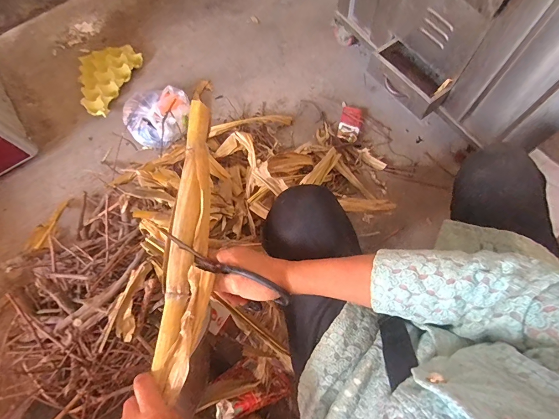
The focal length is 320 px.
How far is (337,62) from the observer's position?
110.0 cm

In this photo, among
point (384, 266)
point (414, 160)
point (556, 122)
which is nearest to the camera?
point (384, 266)

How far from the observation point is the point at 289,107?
104.6cm

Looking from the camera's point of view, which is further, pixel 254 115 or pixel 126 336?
pixel 254 115

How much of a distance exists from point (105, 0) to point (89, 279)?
3.595 ft

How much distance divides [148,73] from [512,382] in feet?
3.97

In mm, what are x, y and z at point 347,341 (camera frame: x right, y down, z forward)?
(84, 163, 400)

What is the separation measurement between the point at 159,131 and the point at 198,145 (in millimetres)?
562

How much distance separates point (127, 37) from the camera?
1.14m

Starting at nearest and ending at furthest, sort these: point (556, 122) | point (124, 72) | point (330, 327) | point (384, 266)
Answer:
point (384, 266) < point (330, 327) < point (556, 122) < point (124, 72)

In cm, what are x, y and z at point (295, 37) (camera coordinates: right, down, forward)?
(5.9, -62.4, 117.4)

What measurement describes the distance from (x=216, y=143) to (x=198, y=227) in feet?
2.04

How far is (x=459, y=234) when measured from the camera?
1.562 feet

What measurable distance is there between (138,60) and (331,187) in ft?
2.55

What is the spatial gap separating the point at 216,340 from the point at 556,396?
0.70 m

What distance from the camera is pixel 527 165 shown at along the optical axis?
0.47 metres

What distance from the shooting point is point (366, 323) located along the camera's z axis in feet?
1.35

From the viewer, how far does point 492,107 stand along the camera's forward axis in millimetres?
751

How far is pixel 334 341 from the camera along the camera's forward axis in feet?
1.32

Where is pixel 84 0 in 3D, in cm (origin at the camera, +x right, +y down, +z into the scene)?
(-72.5, -77.9, 122.2)

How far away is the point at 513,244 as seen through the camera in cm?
42.2

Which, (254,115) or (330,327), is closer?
(330,327)

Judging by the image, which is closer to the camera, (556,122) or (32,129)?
(556,122)
